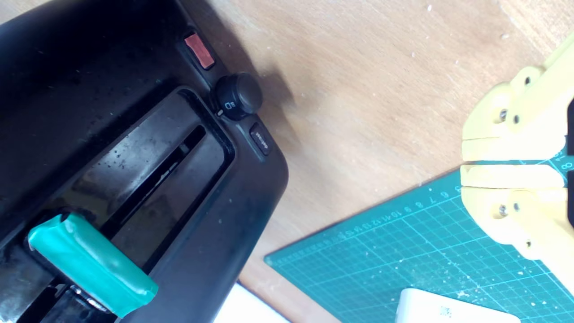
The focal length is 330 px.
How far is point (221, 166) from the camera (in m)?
0.260
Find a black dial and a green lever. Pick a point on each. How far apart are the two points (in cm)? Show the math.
Black dial: pixel (238, 95), depth ≈ 25.8 cm
Green lever: pixel (89, 264), depth ≈ 15.8 cm
Difference in the image plane ≈ 11.8 cm
Depth difference = 25.8 − 15.8 = 10.0 cm
Total distance = √(difference in the image plane² + depth difference²) = √(11.8² + 10.0²) = 15.5 cm
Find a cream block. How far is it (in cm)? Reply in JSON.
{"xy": [448, 309], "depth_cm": 40.3}
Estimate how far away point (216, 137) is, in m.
0.262
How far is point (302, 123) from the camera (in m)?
0.337
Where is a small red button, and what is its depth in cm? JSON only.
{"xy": [198, 50], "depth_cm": 26.1}
